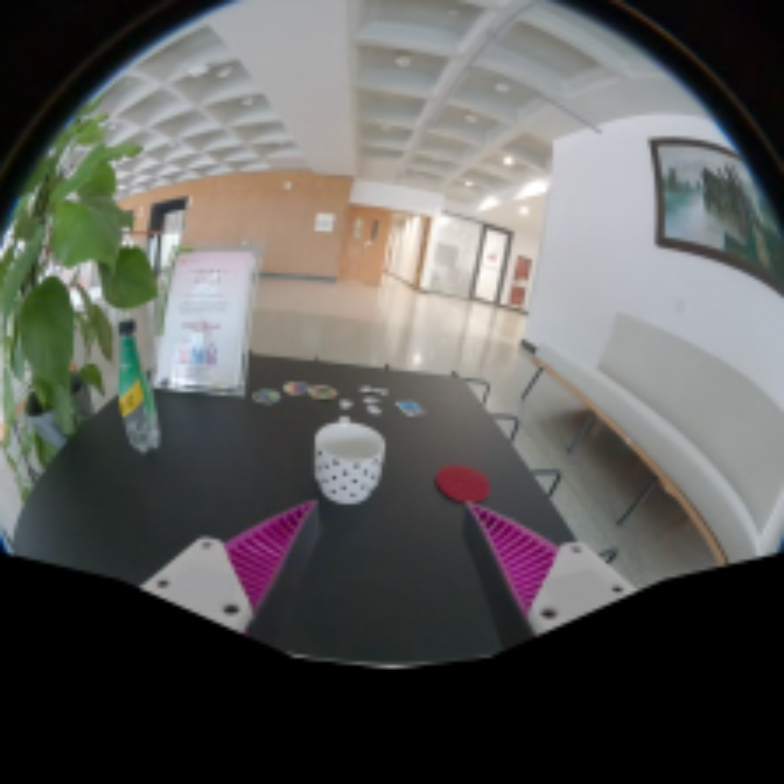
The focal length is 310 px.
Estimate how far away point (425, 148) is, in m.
4.208
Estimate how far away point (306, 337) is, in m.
2.546
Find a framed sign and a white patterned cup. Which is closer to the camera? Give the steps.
Framed sign: pixel (201, 348), depth ≈ 56.0 cm
White patterned cup: pixel (355, 474), depth ≈ 35.7 cm
Comparison: 35.7 < 56.0
Answer: white patterned cup
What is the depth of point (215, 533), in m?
0.283
